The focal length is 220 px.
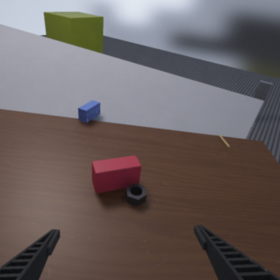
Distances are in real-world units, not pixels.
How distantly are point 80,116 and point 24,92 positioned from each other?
249 mm

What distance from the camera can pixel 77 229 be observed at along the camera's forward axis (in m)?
0.320

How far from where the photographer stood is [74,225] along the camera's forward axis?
326 millimetres

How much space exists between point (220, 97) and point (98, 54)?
660 millimetres

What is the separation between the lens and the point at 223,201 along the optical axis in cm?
39.7

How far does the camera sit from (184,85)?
0.879m

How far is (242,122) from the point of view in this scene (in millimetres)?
671

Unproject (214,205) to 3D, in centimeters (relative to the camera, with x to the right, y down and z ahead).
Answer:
(12.9, 11.2, 38.9)

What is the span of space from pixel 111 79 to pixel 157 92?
0.622ft

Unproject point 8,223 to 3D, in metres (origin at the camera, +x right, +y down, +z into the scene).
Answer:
(-0.188, 0.119, 0.316)

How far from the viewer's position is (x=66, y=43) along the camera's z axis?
1.241 meters

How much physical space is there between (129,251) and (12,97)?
0.564 metres

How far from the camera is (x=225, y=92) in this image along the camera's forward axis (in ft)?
2.850

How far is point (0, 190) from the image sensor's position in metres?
0.363

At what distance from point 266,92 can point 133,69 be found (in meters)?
1.841

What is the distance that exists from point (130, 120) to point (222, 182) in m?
0.285

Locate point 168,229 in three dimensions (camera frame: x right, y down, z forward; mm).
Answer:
(43, 135, 338)

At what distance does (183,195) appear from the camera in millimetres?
400
